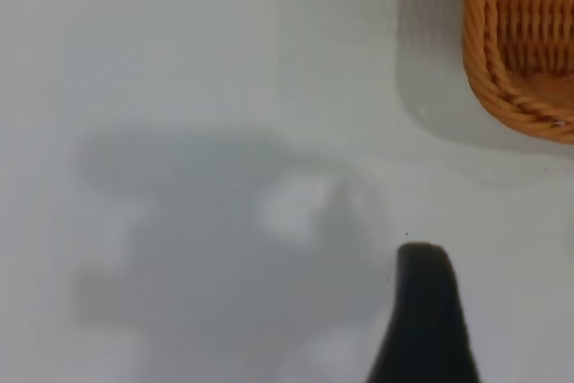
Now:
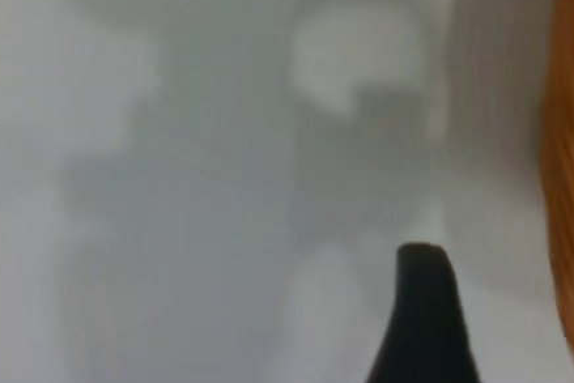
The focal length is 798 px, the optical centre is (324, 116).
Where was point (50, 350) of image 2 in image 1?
[85, 183]
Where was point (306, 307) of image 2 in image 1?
[292, 155]
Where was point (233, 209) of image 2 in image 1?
[234, 75]
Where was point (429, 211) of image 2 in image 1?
[390, 80]
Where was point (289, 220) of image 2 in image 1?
[278, 84]
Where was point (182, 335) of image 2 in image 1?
[192, 174]
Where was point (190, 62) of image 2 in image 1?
out of view
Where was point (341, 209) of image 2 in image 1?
[320, 77]
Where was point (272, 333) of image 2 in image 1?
[265, 176]
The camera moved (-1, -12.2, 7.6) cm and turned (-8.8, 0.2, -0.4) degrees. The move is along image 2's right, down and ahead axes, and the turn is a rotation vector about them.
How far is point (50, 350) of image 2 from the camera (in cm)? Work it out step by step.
Match in image 1: (85, 183)
Lens distortion: small
With the camera's turn undone = (85, 183) rotated by (8.8, -0.2, 0.4) degrees = (82, 59)
Disparity in y = 59 − 350 = -291 px
Pixels from centre = 59 − 116 = -57 px
Depth = (focal length × move down − pixels from centre × move ahead) / disparity = (798 × (-12.2) − (-57) × 7.6) / (-291) = (-9735.6 − (-433.2)) / (-291) = -9302.4 / (-291) = 32.0 cm
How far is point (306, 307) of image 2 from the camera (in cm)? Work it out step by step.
Match in image 1: (292, 155)
Lens distortion: small
With the camera's turn undone = (292, 155) rotated by (8.8, -0.2, 0.4) degrees = (289, 32)
Disparity in y = 32 − 307 = -275 px
Pixels from centre = 32 − 116 = -84 px
Depth = (focal length × move down − pixels from centre × move ahead) / disparity = (798 × (-12.2) − (-84) × 7.6) / (-275) = (-9735.6 − (-638.4)) / (-275) = -9097.2 / (-275) = 33.1 cm
